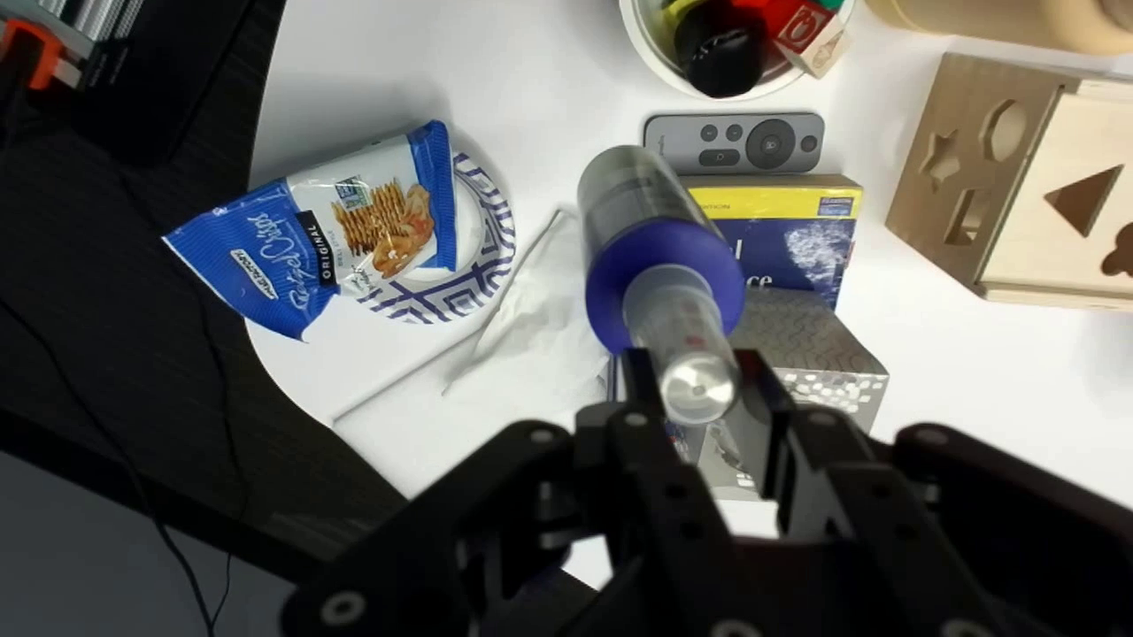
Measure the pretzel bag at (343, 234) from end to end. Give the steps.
Actual span ≈ 17.9 cm
Opposite edges: (215, 291), (452, 186)
Span in the image = √((452 - 215)² + (291 - 186)²) = 259 px
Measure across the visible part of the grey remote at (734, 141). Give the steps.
Actual span ≈ 4.4 cm
Opposite edges: (734, 114), (734, 174)
Span in the image = 174 - 114 = 60 px
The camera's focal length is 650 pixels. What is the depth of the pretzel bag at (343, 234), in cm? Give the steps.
Distance from the camera = focal length · actual span / span in the image = 650 · 17.9 / 259 = 44.9 cm
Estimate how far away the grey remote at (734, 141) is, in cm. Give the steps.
Distance from the camera = focal length · actual span / span in the image = 650 · 4.4 / 60 = 47.7 cm
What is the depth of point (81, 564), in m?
1.462
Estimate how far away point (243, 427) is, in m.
1.612
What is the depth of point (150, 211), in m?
1.343
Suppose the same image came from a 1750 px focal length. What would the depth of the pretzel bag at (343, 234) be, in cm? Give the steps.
Distance from the camera = focal length · actual span / span in the image = 1750 · 17.9 / 259 = 120.9 cm
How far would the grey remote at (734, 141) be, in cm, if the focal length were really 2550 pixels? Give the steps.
Distance from the camera = focal length · actual span / span in the image = 2550 · 4.4 / 60 = 187.0 cm
